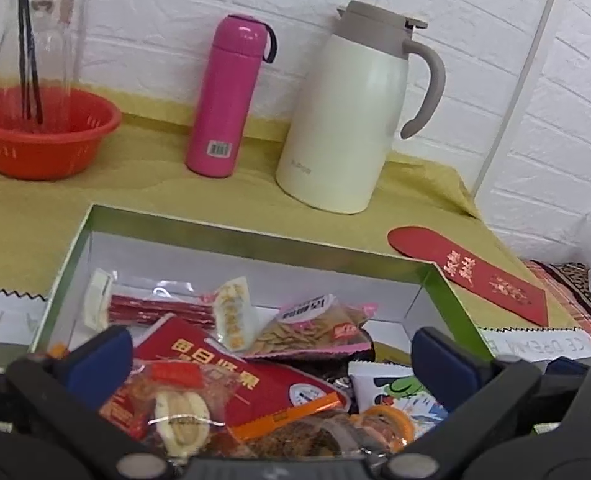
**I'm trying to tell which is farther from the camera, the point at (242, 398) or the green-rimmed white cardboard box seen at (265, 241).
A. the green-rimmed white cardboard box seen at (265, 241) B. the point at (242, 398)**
A

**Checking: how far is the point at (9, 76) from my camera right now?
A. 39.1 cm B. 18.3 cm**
A

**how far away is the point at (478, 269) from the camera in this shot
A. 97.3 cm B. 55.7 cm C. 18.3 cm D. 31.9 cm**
B

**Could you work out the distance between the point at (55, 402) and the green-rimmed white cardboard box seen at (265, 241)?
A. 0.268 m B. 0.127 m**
A

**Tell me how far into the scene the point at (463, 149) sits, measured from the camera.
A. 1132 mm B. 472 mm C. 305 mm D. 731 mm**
D

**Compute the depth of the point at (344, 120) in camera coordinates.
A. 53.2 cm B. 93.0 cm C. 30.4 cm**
A

